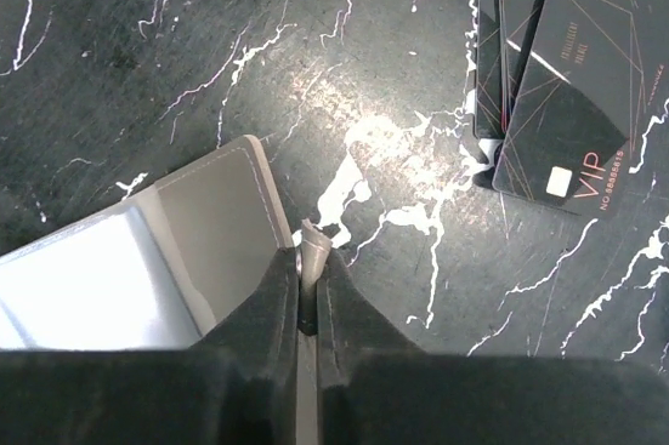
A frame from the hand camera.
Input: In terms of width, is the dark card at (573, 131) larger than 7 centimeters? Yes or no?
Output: No
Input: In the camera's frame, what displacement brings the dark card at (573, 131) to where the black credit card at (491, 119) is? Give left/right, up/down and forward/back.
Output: 3.2 centimeters left, 0.6 centimeters up and 0.6 centimeters forward
